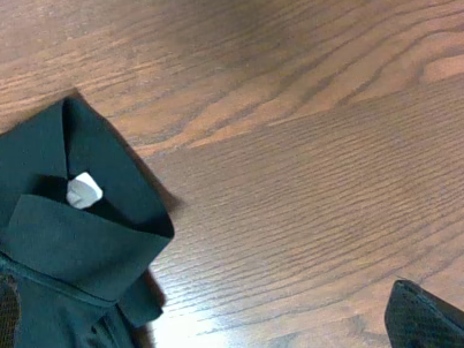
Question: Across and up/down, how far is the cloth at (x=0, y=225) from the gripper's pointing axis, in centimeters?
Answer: left: 16.0 cm, then down: 8.9 cm

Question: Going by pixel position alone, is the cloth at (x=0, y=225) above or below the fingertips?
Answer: above

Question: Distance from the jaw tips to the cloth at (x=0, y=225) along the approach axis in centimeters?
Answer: 17.6 cm

